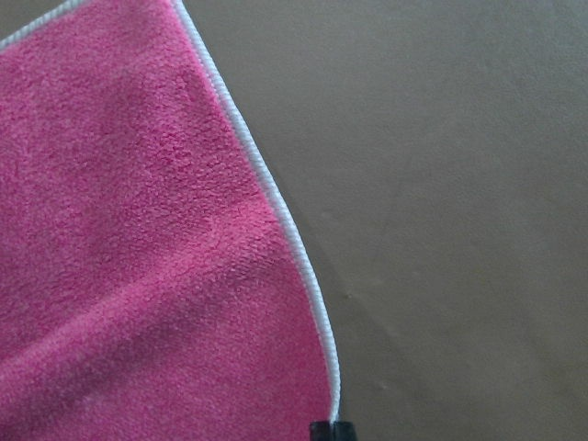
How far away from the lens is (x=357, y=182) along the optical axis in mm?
184

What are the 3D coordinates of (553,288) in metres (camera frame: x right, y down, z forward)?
(0.106, 0.029, 0.173)

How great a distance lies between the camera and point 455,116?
18.0 cm

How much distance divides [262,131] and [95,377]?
0.132 metres

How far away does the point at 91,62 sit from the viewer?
198 mm

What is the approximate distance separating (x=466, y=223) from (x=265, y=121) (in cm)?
9.7

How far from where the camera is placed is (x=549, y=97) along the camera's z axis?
0.576ft

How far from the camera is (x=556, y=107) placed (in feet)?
0.575

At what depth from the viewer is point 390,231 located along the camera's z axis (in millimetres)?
182

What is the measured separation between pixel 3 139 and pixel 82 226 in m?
0.059

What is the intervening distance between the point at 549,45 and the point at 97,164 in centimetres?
20.3

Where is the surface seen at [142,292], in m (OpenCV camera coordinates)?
(-0.068, 0.033, 0.188)

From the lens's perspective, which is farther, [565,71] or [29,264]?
[29,264]

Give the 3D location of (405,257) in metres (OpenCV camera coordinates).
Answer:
(0.047, 0.016, 0.181)

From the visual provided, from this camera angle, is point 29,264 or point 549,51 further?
point 29,264

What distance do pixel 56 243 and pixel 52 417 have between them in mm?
79

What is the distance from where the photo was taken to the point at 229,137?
0.189 metres

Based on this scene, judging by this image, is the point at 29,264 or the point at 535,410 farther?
the point at 29,264

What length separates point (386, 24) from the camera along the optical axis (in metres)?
0.184

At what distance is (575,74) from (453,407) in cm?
14.7

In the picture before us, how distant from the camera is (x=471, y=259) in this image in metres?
0.178
